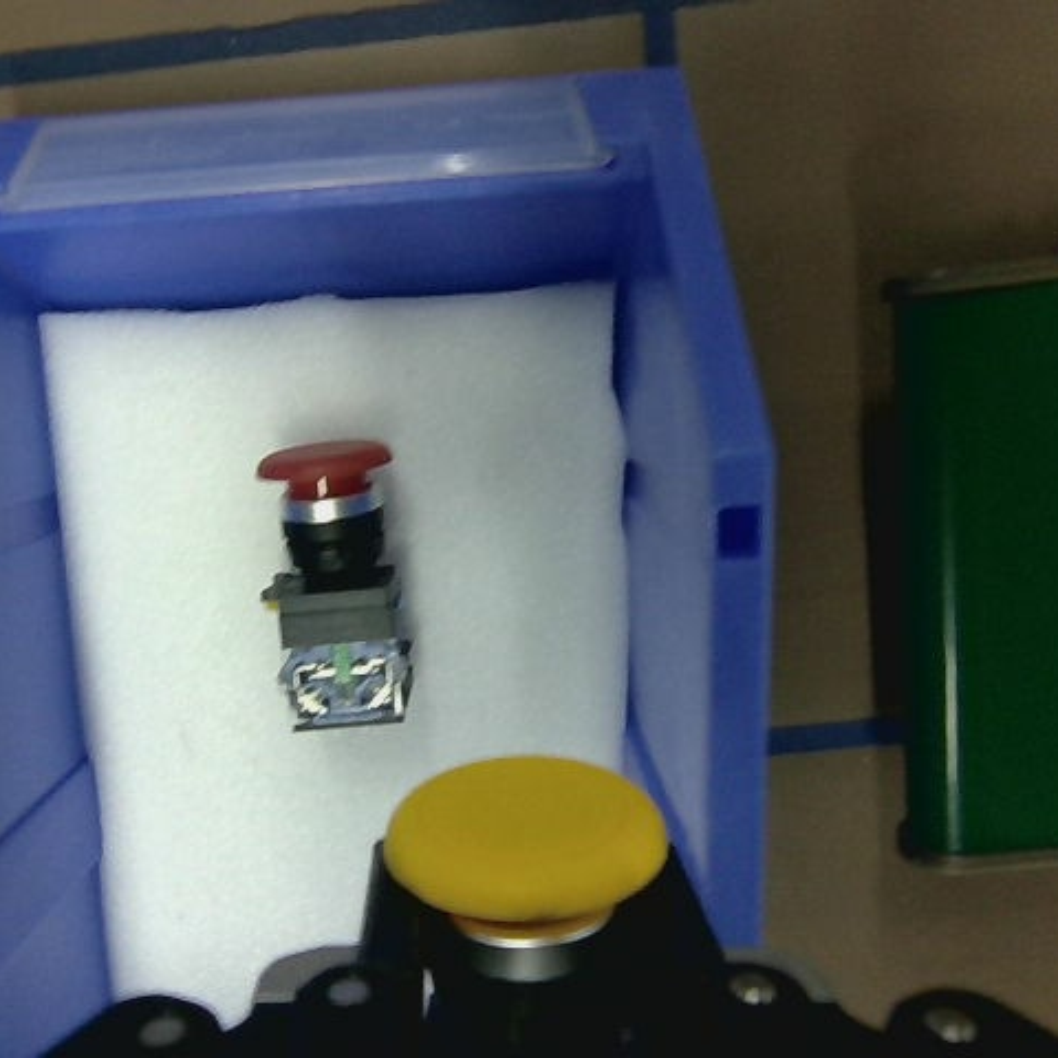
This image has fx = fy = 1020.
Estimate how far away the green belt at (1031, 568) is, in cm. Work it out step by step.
Real span: about 16.1 cm
Endpoints: (1025, 265), (1037, 849)
Span in the image = sqrt((1037 - 1025)^2 + (849 - 265)^2) = 584 px
Distance from the camera = focal length * real span / span in the image = 1020 * 16.1 / 584 = 28.1 cm
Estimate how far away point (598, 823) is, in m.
0.139
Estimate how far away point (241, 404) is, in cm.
31.1
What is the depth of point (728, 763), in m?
0.216
